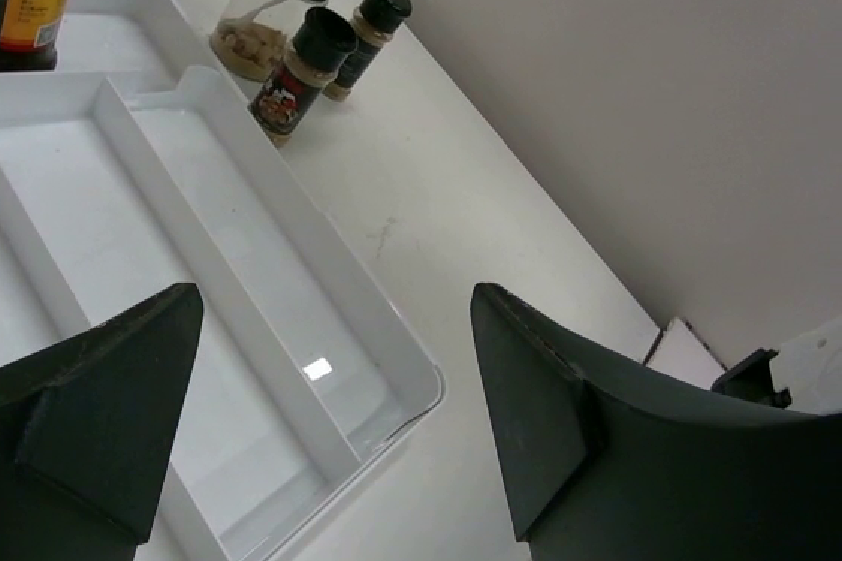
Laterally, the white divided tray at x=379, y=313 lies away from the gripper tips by 0.8in right.
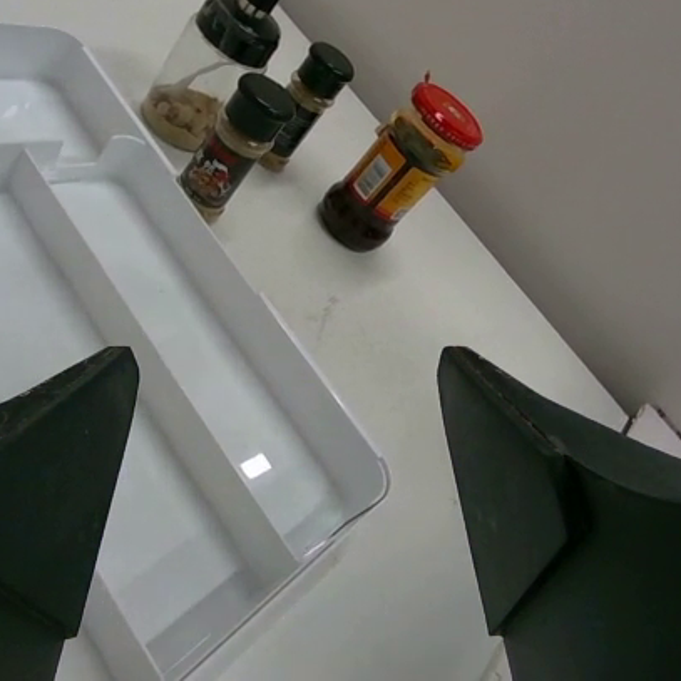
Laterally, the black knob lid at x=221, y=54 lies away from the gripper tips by 2.1in left.
